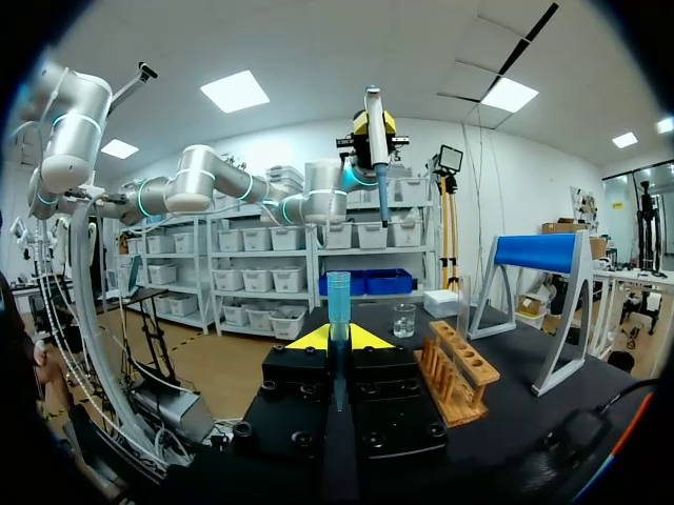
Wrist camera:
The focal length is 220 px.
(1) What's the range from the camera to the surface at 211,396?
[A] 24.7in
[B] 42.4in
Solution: B
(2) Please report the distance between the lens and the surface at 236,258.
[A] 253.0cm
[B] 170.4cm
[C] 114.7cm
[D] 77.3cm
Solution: A
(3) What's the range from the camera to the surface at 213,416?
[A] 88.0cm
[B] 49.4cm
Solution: A
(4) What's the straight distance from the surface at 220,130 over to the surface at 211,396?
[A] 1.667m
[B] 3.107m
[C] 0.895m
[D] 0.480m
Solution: B
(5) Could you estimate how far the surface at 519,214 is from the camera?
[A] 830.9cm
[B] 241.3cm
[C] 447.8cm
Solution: B
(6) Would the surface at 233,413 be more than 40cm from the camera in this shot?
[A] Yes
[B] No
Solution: A
